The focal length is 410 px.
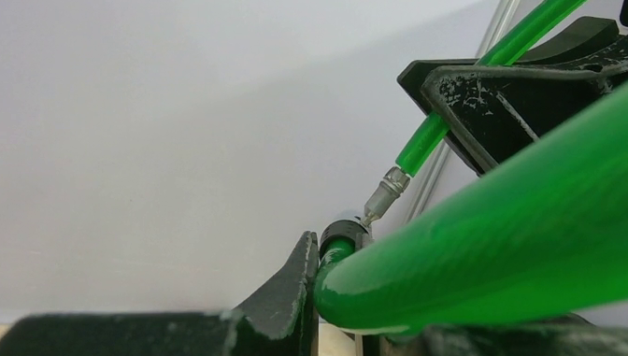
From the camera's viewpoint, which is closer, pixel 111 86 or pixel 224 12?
pixel 111 86

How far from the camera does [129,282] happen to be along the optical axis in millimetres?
655

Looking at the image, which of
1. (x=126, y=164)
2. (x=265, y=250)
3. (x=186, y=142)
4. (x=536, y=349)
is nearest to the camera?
(x=536, y=349)

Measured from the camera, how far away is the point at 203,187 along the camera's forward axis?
2.221 feet

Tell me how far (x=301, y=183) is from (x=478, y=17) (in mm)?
584

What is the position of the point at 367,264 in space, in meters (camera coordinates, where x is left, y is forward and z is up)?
(-0.010, 0.077, -0.017)

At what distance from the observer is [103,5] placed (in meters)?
0.523

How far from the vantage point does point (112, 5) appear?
52.8 cm

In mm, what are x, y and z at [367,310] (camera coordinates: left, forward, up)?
(-10, 76, -25)

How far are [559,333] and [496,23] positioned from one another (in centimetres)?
105.1

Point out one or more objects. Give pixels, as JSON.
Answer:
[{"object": "green cable", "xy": [544, 246]}]

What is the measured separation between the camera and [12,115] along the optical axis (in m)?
0.504

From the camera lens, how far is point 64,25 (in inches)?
19.92

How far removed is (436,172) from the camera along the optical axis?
99.4 cm

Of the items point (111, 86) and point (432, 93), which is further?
point (111, 86)

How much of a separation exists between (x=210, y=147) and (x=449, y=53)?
0.591 meters

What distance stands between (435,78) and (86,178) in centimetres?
54.7

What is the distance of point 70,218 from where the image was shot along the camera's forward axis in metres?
0.575
